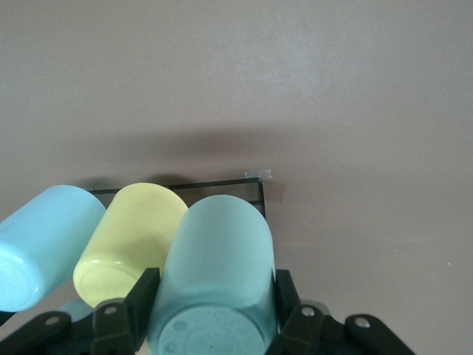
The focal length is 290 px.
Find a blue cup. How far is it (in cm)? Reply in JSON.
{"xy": [45, 237], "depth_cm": 20.8}
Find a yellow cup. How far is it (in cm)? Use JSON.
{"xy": [131, 238], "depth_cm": 20.6}
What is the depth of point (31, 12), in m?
0.294
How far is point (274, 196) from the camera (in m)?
0.338
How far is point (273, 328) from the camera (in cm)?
12.2
